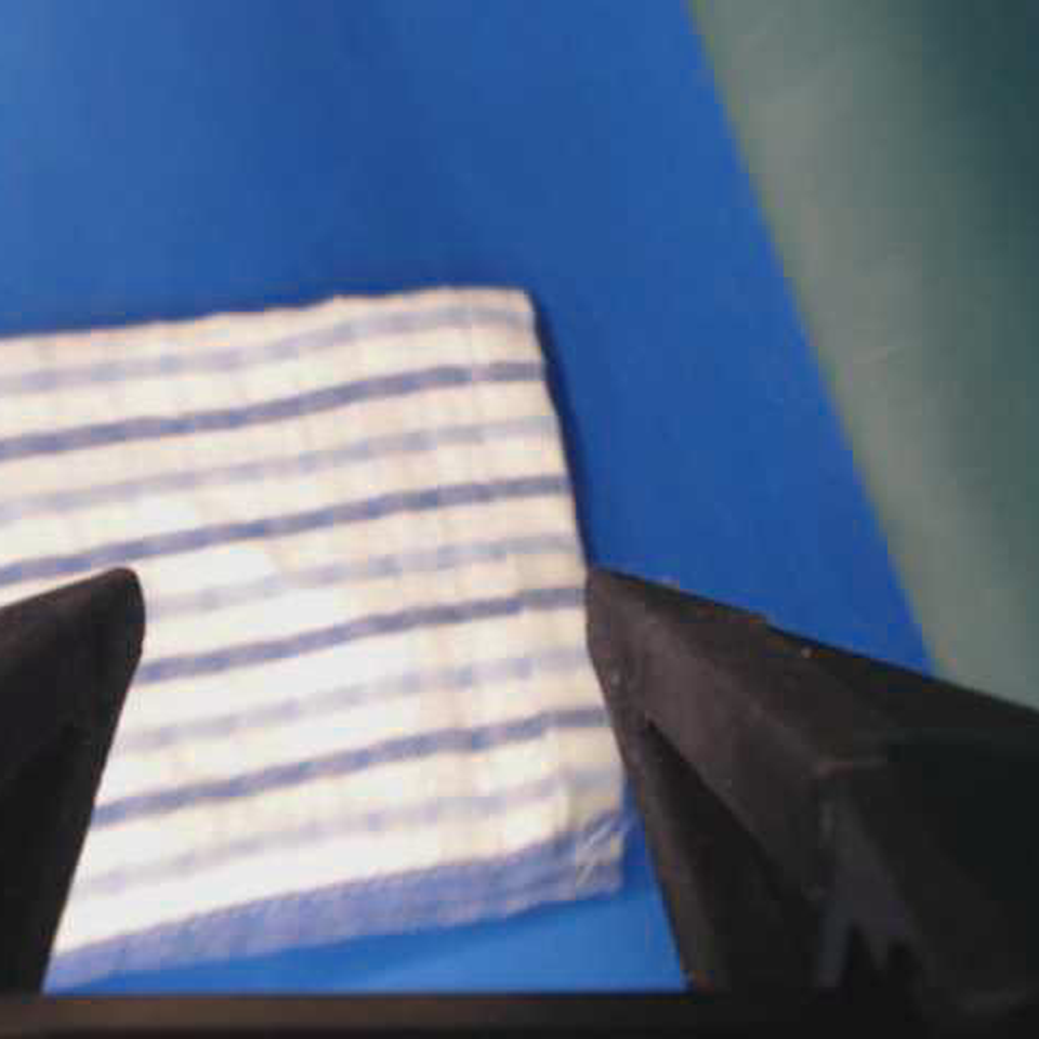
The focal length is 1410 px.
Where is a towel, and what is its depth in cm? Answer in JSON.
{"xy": [366, 745], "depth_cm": 29.3}
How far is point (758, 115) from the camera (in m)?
0.363
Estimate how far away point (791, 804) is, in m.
0.097
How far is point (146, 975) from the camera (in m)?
0.275
